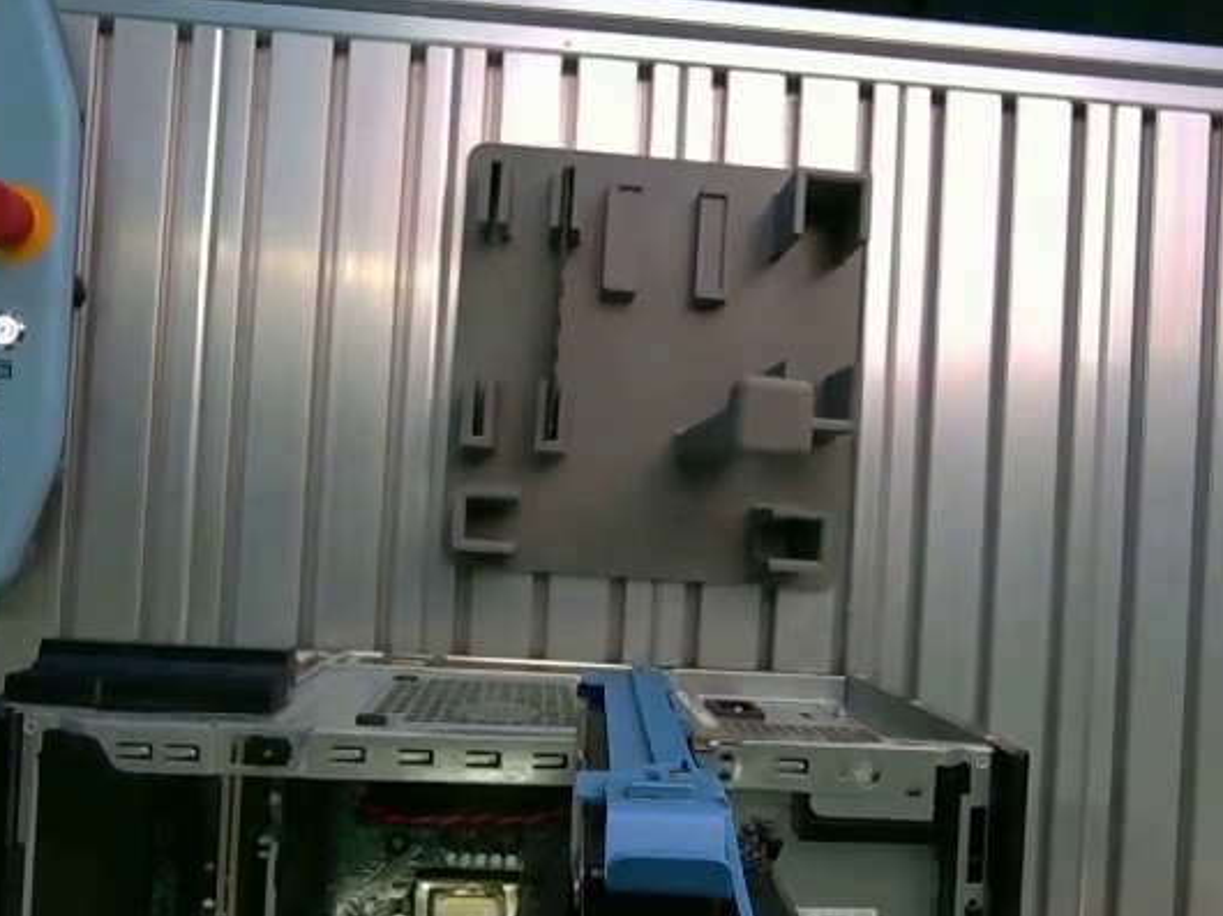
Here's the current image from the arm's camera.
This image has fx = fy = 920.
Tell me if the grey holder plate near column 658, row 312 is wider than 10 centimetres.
yes
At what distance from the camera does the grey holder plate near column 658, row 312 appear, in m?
0.468 metres
